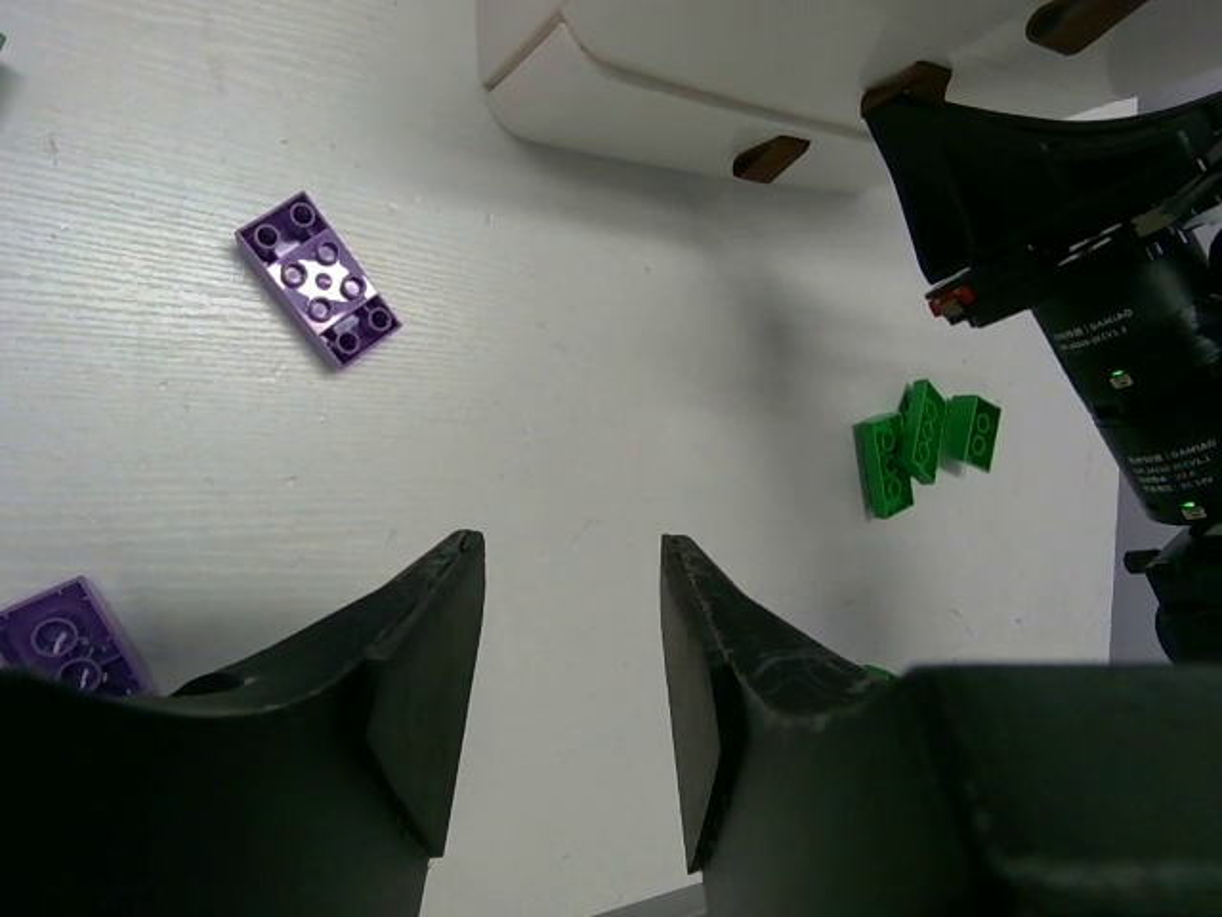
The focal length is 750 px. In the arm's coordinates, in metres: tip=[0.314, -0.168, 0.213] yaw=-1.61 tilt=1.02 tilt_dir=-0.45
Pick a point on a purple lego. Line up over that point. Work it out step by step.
Purple lego: at (291, 247)
Where the gripper would land: (329, 510)
Gap right in the image ~ -0.020 m
Gap up in the image ~ 0.104 m
Image right, in the arm's axes = (cos(yaw), sin(yaw)) = (cos(-1.61), sin(-1.61)) = (-0.039, -0.999)
Image up, in the arm's axes = (-sin(yaw), cos(yaw)) = (0.999, -0.039)
Move = gap right * image right + gap up * image up = -0.020 * (-0.039, -0.999) + 0.104 * (0.999, -0.039) = (0.105, 0.016) m
Target = tip + move = (0.314, -0.168) + (0.105, 0.016) = (0.419, -0.152) m
Distance to move = sqrt(0.105**2 + 0.016**2) = 0.106 m
Already lined up (within 0.02 m)? 0.106 >= 0.02, so no
